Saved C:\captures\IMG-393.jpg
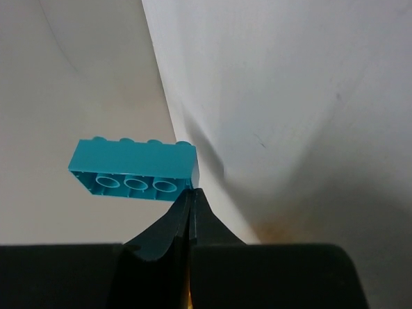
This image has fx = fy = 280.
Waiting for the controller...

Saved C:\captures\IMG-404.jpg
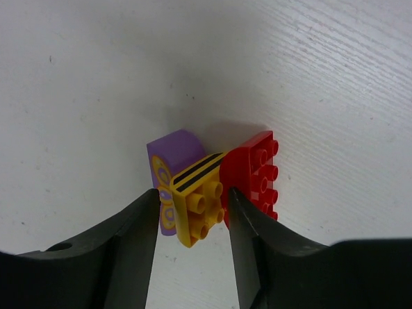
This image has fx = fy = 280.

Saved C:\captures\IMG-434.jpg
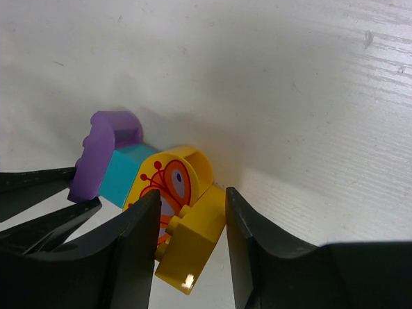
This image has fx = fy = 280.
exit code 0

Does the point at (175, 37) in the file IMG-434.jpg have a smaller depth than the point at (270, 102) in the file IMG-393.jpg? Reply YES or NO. NO
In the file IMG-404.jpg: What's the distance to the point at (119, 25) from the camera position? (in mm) 161 mm
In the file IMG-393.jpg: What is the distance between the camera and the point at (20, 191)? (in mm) 223 mm
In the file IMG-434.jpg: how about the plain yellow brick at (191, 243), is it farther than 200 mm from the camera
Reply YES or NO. NO
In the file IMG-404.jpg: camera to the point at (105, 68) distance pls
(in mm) 173 mm
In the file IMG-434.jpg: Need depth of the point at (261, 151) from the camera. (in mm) 163 mm
